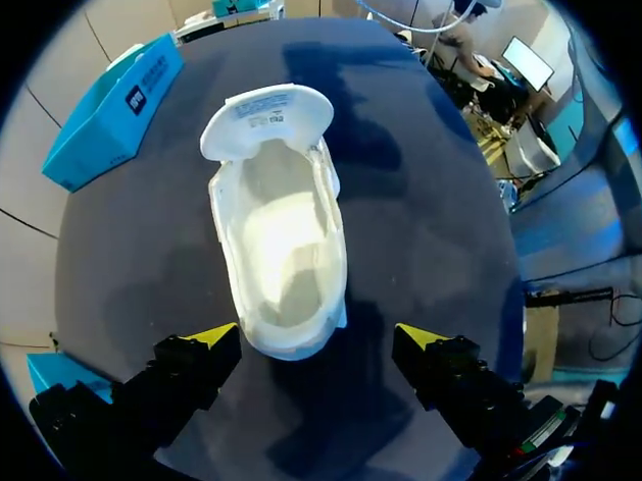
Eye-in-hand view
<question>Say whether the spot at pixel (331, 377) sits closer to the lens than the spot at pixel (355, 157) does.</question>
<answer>yes</answer>
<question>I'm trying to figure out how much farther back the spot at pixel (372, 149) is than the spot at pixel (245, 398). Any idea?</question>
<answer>8.9cm</answer>
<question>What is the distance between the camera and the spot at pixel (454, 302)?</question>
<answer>22.1cm</answer>
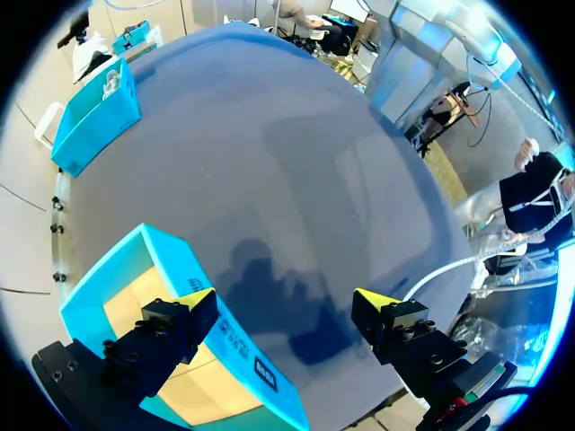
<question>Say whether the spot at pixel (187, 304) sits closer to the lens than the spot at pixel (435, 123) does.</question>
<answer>yes</answer>
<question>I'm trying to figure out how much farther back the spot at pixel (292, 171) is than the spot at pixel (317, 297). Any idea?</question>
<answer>5.6cm</answer>
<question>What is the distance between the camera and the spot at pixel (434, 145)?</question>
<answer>159.5cm</answer>
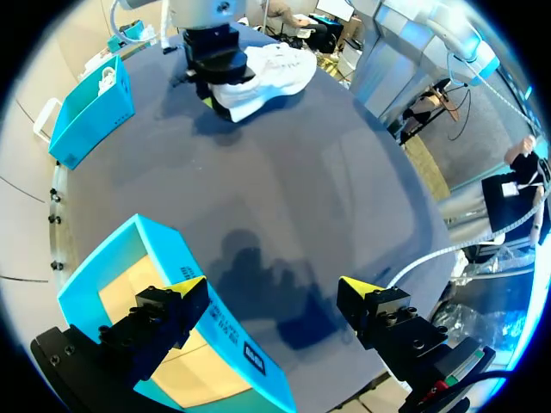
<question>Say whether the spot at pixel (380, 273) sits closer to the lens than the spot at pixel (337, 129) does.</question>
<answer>yes</answer>
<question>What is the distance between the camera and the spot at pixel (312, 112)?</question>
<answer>43.1cm</answer>
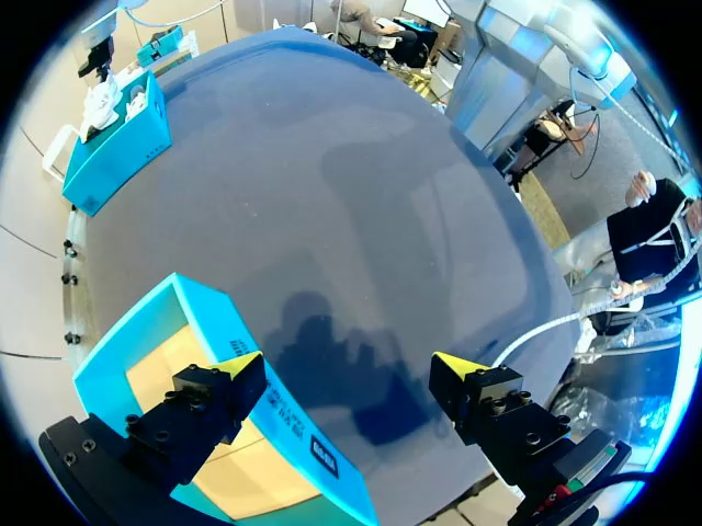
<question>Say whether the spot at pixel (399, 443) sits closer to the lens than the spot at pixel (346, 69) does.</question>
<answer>yes</answer>
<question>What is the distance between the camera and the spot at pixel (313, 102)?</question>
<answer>43.9cm</answer>
